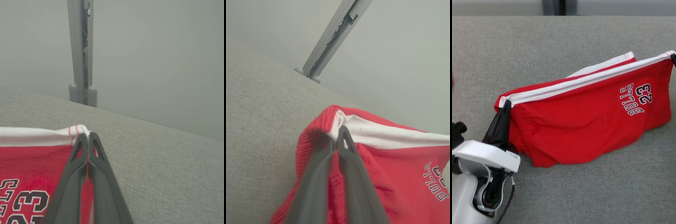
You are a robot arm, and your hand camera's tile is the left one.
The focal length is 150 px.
1. How far does the surface at 130,139 lie from the point of view of this shot?
26.6 cm
2. Depth of the surface at 222,215 from the viewer?
18.7 cm
3. Looking at this photo, what's the depth of the surface at 211,58?
42.2 cm
4. Checking: how far is the surface at 182,184 from my camera right now?
21.1 cm
5. What distance is the surface at 146,198 from the camera at?
18.8 cm
